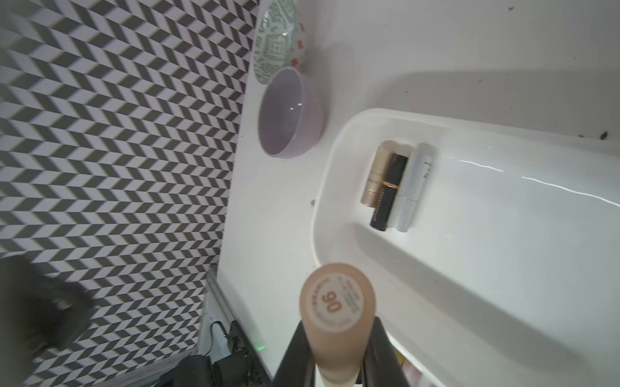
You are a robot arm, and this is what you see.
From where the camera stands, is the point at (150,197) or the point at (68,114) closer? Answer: point at (68,114)
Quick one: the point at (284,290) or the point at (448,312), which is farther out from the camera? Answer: point at (284,290)
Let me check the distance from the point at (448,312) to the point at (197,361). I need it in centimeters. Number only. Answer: 45.3
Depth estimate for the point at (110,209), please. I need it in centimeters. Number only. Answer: 46.3
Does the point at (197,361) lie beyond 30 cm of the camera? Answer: yep
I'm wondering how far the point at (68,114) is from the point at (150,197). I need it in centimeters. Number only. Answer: 18.7
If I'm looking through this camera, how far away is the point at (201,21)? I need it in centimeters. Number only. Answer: 45.5
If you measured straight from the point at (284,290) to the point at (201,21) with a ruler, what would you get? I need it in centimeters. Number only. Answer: 53.8
